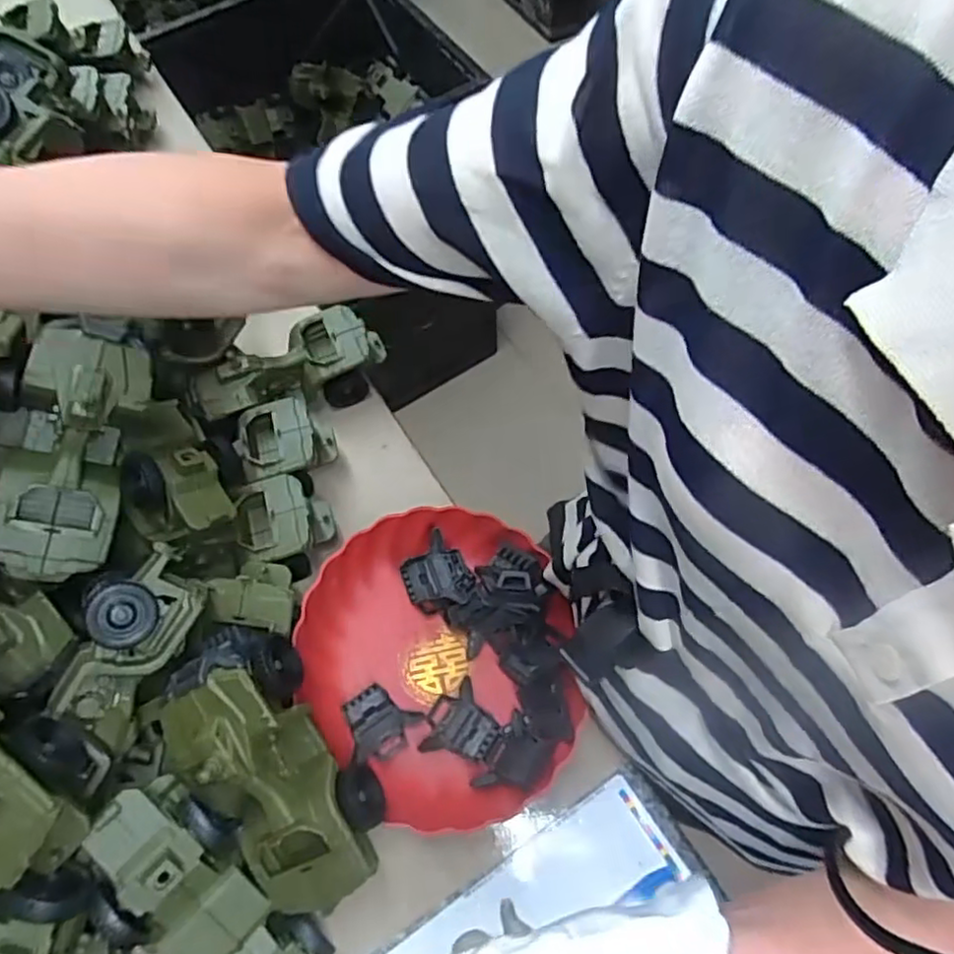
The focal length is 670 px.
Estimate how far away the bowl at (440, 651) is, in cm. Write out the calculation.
Edge pixels: (438, 507), (438, 834)
Actual size ≈ 27.4 cm
Apparent size = 834 - 507 = 327 px
Distance = focal length × actual size / apparent size = 670 × 27.4 / 327 = 56.1 cm
